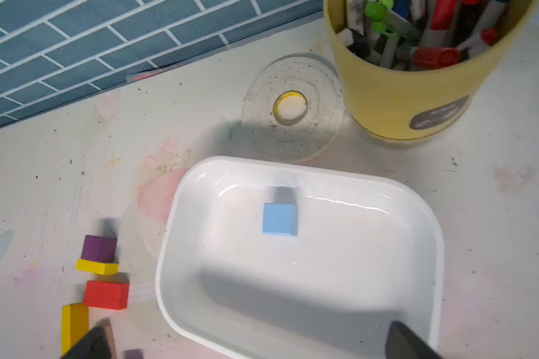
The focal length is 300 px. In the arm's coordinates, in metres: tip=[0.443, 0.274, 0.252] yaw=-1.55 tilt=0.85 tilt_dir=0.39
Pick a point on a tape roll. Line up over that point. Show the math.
Tape roll: pixel (297, 78)
Going straight down, the gripper lands at: (333, 292)
Offset right in the picture ~ -0.023 m
Offset up in the picture ~ 0.228 m
Picture right, in the arm's axes = (cos(yaw), sin(yaw)) = (cos(-1.55), sin(-1.55)) = (0.021, -1.000)
Picture up, in the arm's axes = (-sin(yaw), cos(yaw)) = (1.000, 0.021)
Move = offset right * picture right + offset up * picture up = -0.023 * (0.021, -1.000) + 0.228 * (1.000, 0.021) = (0.228, 0.028) m
Goal = tip + move = (0.443, 0.274) + (0.228, 0.028) = (0.671, 0.302) m
Distance to move = sqrt(0.228**2 + 0.028**2) = 0.230 m
Lined up already (within 0.02 m)? 0.230 >= 0.02, so no
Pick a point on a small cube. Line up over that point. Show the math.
Small cube: pixel (279, 214)
Going straight down, the gripper lands at: (333, 292)
Offset right in the picture ~ -0.044 m
Offset up in the picture ~ 0.070 m
Picture right, in the arm's axes = (cos(yaw), sin(yaw)) = (cos(-1.55), sin(-1.55)) = (0.021, -1.000)
Picture up, in the arm's axes = (-sin(yaw), cos(yaw)) = (1.000, 0.021)
Move = offset right * picture right + offset up * picture up = -0.044 * (0.021, -1.000) + 0.070 * (1.000, 0.021) = (0.069, 0.045) m
Goal = tip + move = (0.443, 0.274) + (0.069, 0.045) = (0.512, 0.319) m
Distance to move = sqrt(0.069**2 + 0.045**2) = 0.082 m
Lined up already (within 0.02 m)? 0.082 >= 0.02, so no
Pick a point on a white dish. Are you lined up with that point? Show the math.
White dish: pixel (295, 304)
Going straight down, the gripper lands at: (333, 292)
Offset right in the picture ~ -0.040 m
Offset up in the picture ~ -0.012 m
Picture right, in the arm's axes = (cos(yaw), sin(yaw)) = (cos(-1.55), sin(-1.55)) = (0.021, -1.000)
Picture up, in the arm's axes = (-sin(yaw), cos(yaw)) = (1.000, 0.021)
Move = offset right * picture right + offset up * picture up = -0.040 * (0.021, -1.000) + (-0.012) * (1.000, 0.021) = (-0.013, 0.040) m
Goal = tip + move = (0.443, 0.274) + (-0.013, 0.040) = (0.430, 0.314) m
Distance to move = sqrt((-0.013)**2 + 0.040**2) = 0.042 m
Lined up (within 0.02 m)? 0.042 >= 0.02, so no
